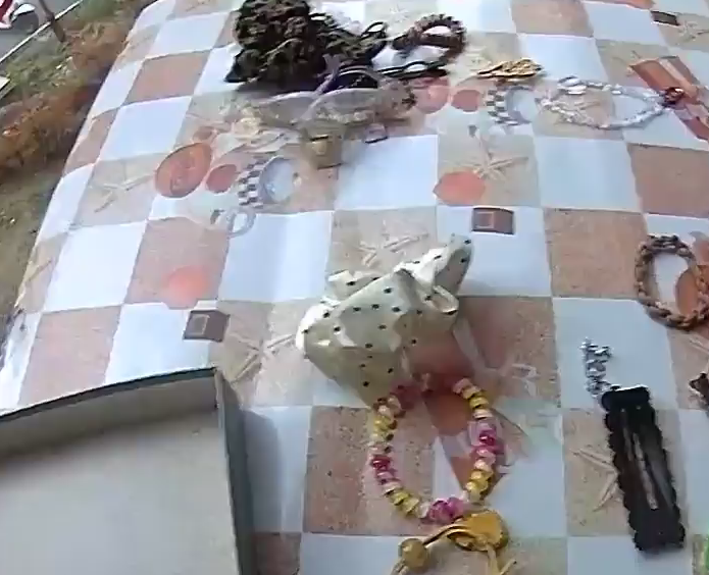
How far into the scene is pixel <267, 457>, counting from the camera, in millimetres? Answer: 310 mm
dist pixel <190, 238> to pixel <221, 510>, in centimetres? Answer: 18.1 cm
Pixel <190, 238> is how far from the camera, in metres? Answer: 0.398 m
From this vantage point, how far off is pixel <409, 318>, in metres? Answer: 0.281 m
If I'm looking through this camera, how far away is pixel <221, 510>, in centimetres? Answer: 29.4 cm
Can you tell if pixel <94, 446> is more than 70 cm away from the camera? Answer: no
